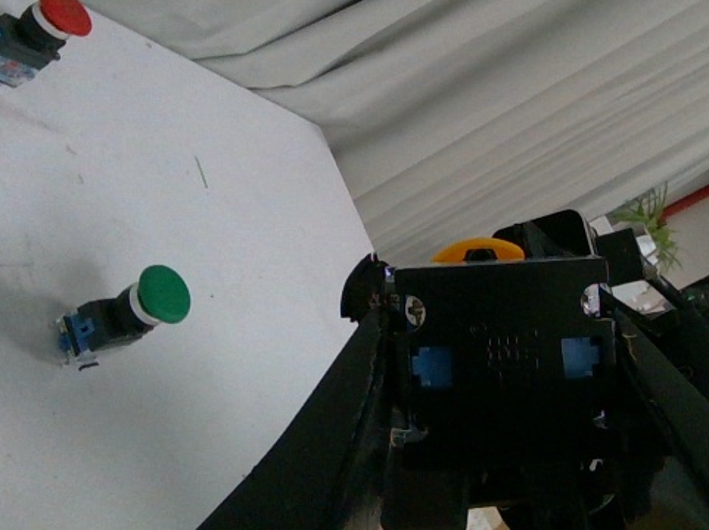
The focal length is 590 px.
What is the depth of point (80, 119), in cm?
46.3
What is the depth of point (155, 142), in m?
0.54
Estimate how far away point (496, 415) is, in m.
0.08
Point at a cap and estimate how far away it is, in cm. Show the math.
Pixel: (162, 290)
Edges: (163, 265), (163, 321)
Apparent size = 321 - 265 = 56 px
Physical size ≈ 3.4 cm
Depth = focal length · physical size / apparent size = 590 · 3.4 / 56 = 35.8 cm
